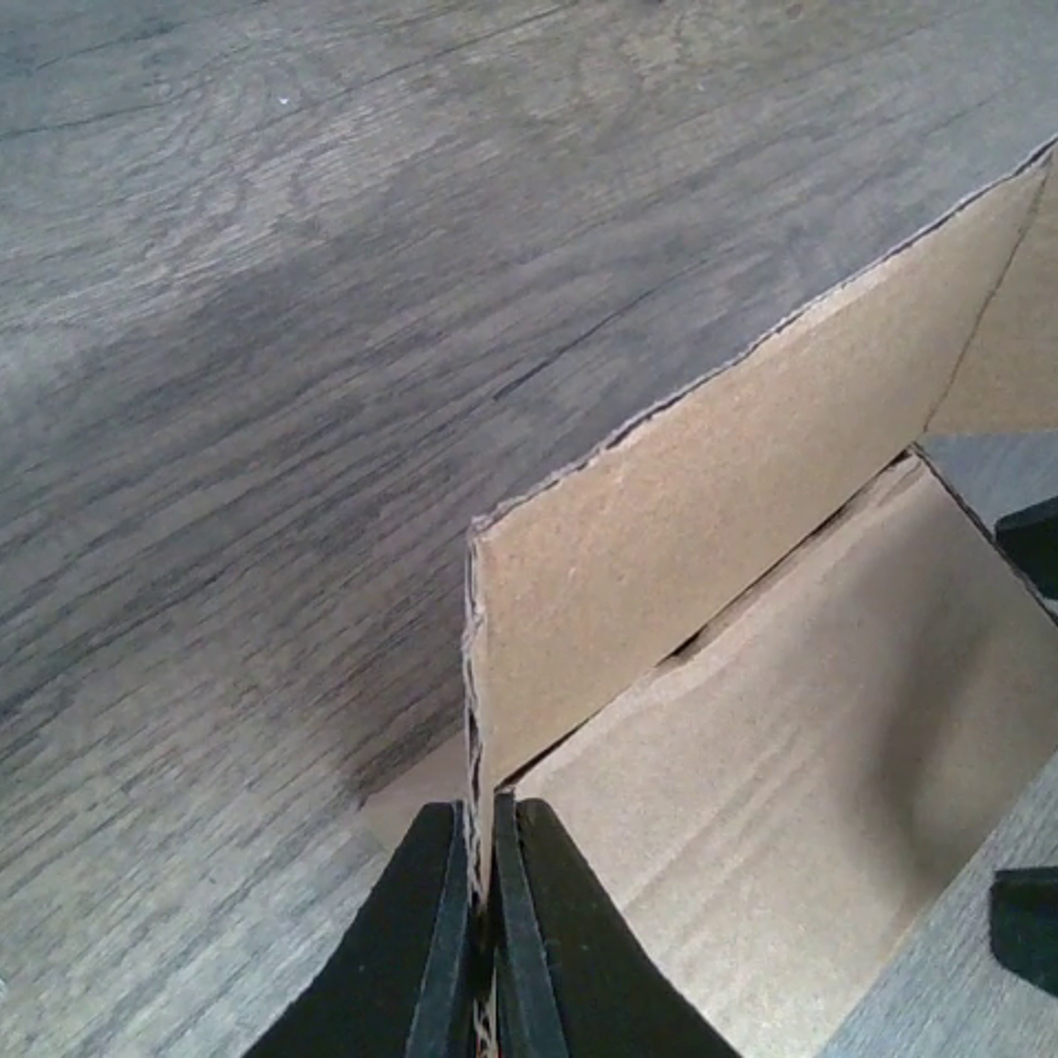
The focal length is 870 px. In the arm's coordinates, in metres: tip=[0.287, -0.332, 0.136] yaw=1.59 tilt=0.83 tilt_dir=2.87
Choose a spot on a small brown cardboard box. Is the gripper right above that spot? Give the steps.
Small brown cardboard box: at (776, 682)
Where the gripper would land: (333, 853)
Error right in the picture ~ 0.054 m
Error up in the picture ~ 0.025 m
Picture right, in the arm's axes = (cos(yaw), sin(yaw)) = (cos(1.59), sin(1.59)) = (-0.019, 1.000)
Picture up, in the arm's axes = (-sin(yaw), cos(yaw)) = (-1.000, -0.019)
Move = error right * picture right + error up * picture up = 0.054 * (-0.019, 1.000) + 0.025 * (-1.000, -0.019) = (-0.026, 0.054) m
Goal = tip + move = (0.287, -0.332) + (-0.026, 0.054) = (0.261, -0.278) m
Distance to move = sqrt((-0.026)**2 + 0.054**2) = 0.060 m
Lined up (within 0.02 m)? 0.060 >= 0.02, so no
